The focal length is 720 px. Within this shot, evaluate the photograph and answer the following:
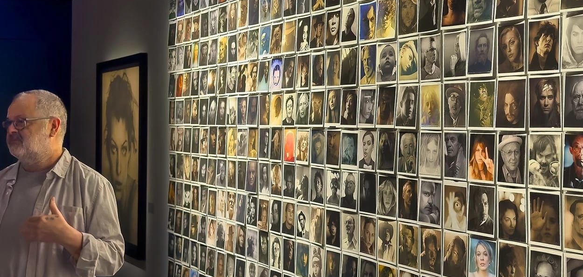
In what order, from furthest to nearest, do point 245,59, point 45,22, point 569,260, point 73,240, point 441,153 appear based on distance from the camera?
point 45,22, point 245,59, point 73,240, point 441,153, point 569,260

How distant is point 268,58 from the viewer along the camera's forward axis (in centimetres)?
373

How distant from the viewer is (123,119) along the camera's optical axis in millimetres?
5961

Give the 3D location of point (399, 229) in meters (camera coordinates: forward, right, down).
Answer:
(2.72, 0.41, 0.34)

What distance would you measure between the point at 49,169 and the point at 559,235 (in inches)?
86.4

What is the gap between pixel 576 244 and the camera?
1.98 m

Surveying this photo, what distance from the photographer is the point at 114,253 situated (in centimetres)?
313

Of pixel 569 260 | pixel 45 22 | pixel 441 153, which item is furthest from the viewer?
pixel 45 22

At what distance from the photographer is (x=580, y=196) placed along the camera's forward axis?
6.48 feet

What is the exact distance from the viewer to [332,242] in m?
3.15

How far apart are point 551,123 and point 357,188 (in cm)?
106

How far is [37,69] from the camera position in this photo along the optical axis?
7.73 meters

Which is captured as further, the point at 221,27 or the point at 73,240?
the point at 221,27

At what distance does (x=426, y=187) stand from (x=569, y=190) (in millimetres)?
645

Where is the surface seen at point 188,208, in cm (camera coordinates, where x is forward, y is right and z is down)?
(474, -67, 45)

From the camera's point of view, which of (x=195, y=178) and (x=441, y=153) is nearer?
(x=441, y=153)

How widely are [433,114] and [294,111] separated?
105cm

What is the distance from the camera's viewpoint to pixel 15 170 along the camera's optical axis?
130 inches

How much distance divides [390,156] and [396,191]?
14 centimetres

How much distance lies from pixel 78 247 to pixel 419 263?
54.3 inches

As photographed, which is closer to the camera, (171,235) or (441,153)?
(441,153)

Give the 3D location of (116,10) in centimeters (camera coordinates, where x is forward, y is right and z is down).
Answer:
(635, -151, -111)

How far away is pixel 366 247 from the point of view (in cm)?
291
